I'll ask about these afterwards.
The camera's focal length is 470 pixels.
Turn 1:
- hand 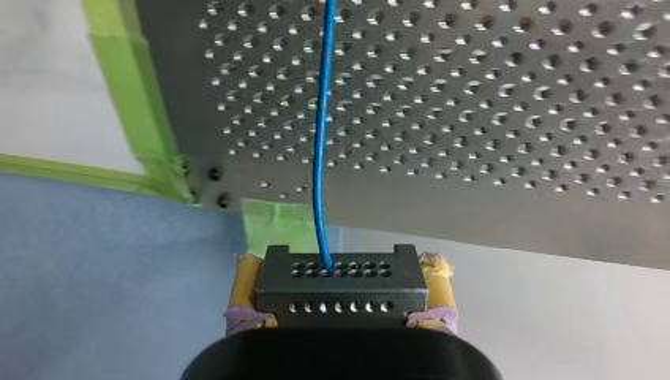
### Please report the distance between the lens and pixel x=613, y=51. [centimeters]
25.7 centimeters.

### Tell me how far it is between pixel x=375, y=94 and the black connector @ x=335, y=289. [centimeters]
21.9 centimeters.

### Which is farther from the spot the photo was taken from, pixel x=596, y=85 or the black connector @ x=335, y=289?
Pixel x=596, y=85.

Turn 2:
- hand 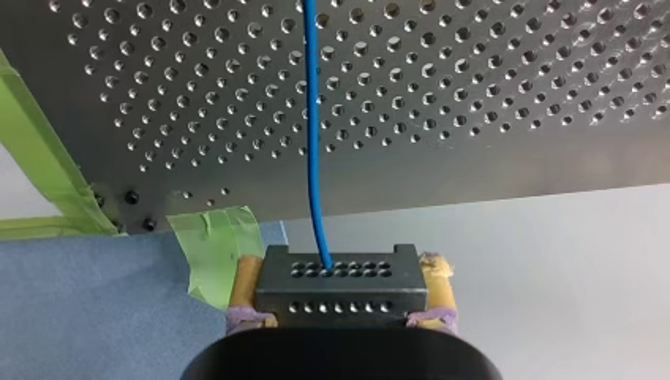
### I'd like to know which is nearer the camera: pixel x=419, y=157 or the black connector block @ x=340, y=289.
The black connector block @ x=340, y=289.

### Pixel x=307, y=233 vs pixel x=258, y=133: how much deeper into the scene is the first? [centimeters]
7.6 centimeters.

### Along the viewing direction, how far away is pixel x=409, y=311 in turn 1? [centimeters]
10.9 centimeters.

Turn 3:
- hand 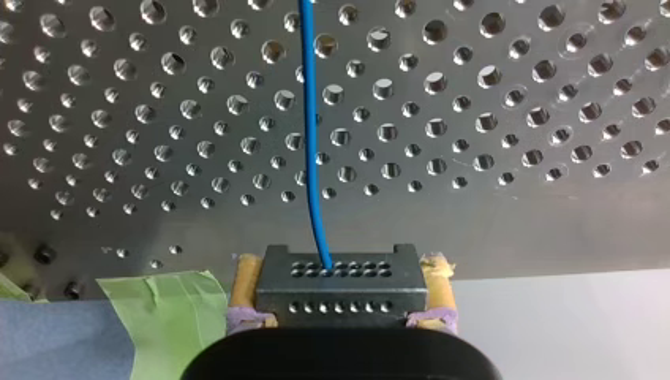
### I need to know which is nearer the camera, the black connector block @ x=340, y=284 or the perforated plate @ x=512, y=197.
The black connector block.

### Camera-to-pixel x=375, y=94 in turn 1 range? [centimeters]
30.7 centimeters.

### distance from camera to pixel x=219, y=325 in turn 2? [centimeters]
50.2 centimeters.

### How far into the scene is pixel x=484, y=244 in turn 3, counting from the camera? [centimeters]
23.9 centimeters.

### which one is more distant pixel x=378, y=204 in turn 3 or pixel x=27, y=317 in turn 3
Pixel x=27, y=317 in turn 3.

